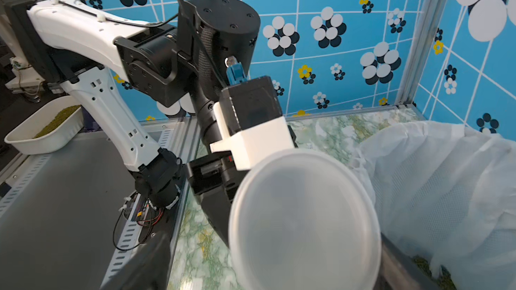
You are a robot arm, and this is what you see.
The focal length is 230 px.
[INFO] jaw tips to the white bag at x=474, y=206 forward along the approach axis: 18.1 centimetres
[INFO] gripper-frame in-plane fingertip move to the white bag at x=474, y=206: right 29.8 centimetres; down 17.5 centimetres
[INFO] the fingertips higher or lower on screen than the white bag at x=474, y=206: lower
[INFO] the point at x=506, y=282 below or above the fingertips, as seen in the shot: below
